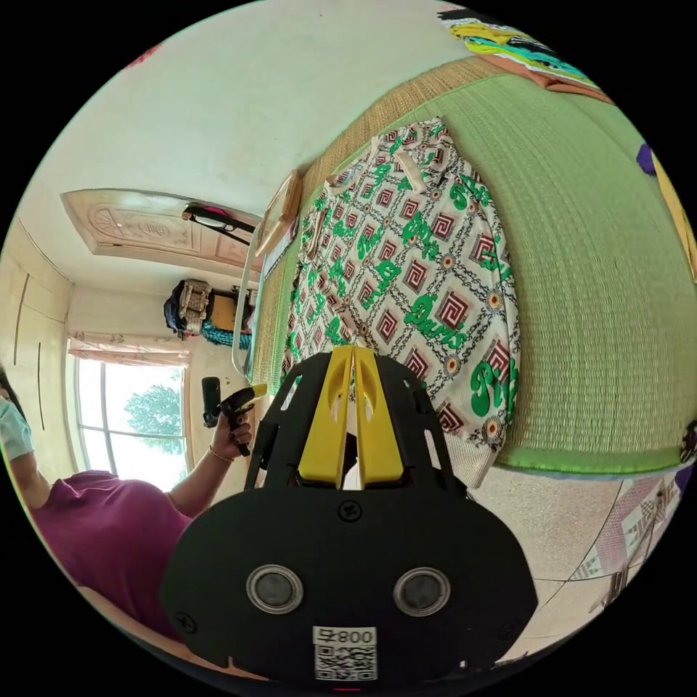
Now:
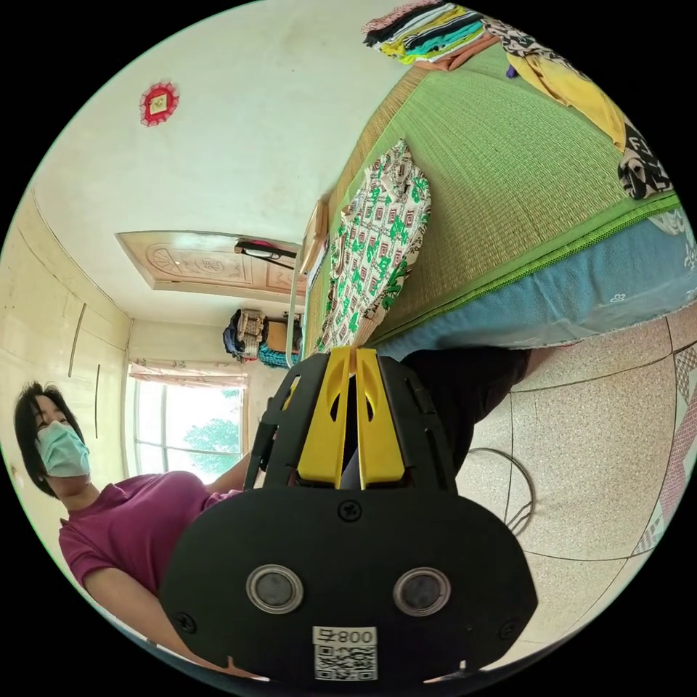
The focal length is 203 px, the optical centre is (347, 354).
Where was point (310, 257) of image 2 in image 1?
[271, 240]
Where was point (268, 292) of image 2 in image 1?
[217, 263]
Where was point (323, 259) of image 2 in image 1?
[289, 244]
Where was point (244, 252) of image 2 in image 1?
[193, 219]
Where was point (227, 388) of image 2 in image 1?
[168, 367]
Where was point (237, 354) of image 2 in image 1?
[178, 331]
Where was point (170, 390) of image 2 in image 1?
[108, 368]
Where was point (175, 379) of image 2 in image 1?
[113, 356]
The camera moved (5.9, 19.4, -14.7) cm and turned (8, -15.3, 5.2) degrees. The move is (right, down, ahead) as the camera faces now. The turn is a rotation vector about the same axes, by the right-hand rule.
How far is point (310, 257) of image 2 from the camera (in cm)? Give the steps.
Match in image 1: (271, 240)
Lens distortion: too large to triangulate
Depth by eye ≈ 114.4 cm
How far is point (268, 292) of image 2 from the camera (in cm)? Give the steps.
Match in image 1: (217, 263)
Lens distortion: too large to triangulate
Depth by eye ≈ 245.7 cm
